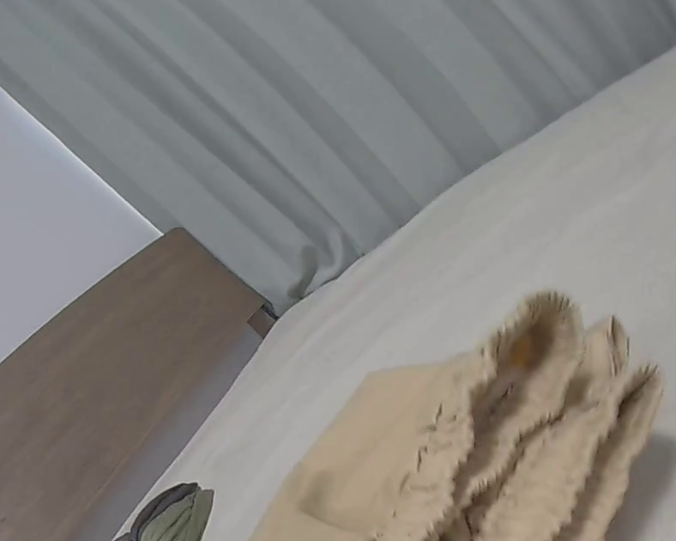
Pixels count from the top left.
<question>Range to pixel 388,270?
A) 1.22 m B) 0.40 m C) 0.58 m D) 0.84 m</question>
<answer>D</answer>
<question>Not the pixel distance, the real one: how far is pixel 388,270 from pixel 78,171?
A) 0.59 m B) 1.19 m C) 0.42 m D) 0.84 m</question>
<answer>B</answer>
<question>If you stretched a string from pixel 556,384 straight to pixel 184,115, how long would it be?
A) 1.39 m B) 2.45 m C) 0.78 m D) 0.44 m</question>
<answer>A</answer>
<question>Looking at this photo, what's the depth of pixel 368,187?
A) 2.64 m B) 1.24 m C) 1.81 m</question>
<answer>B</answer>
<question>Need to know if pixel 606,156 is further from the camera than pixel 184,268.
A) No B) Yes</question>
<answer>A</answer>
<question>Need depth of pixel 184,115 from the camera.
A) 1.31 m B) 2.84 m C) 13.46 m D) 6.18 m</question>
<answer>A</answer>
